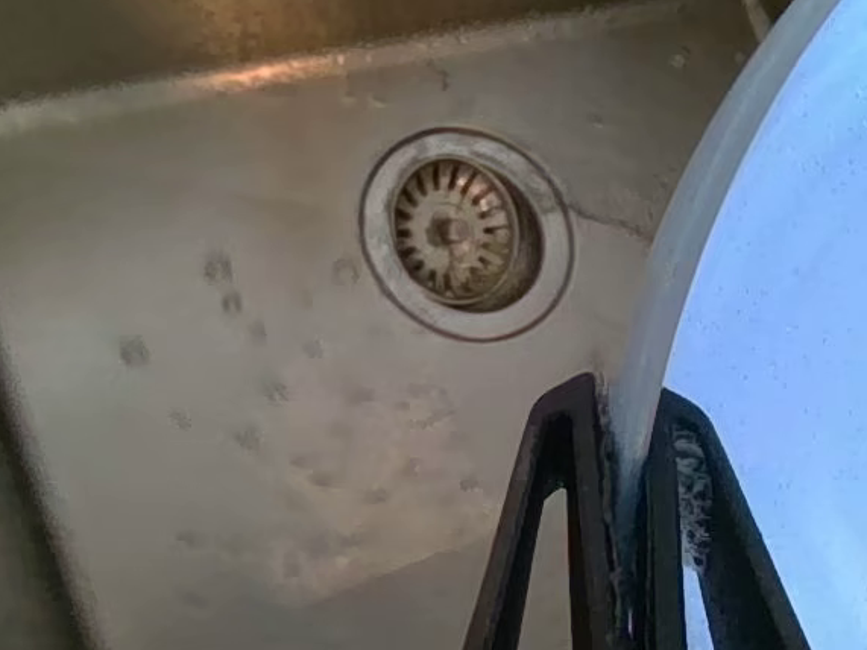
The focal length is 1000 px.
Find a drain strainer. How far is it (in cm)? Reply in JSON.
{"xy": [463, 220], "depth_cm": 53.6}
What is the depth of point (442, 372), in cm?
51.4
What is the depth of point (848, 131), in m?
0.15
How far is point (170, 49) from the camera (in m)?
0.45
